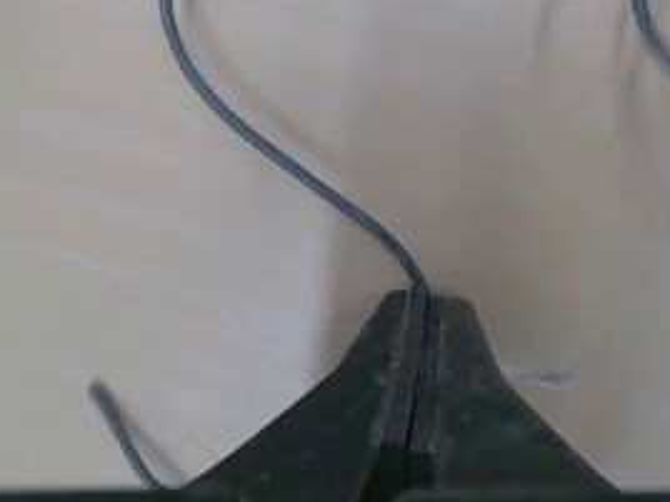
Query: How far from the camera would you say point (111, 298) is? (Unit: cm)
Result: 15.8
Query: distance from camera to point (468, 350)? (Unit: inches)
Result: 4.5
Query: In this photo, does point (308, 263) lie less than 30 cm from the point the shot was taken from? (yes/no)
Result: yes
